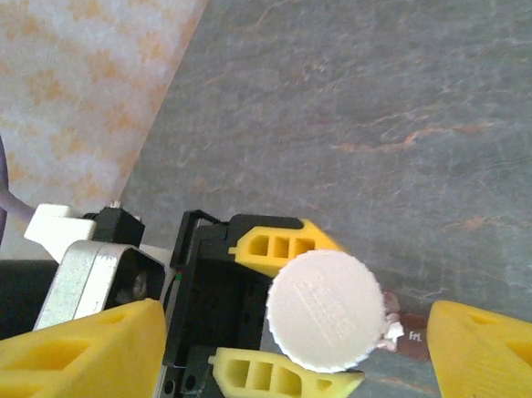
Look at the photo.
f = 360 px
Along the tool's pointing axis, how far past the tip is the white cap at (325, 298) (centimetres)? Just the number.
2.6
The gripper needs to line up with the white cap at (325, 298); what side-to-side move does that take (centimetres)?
right 1.0
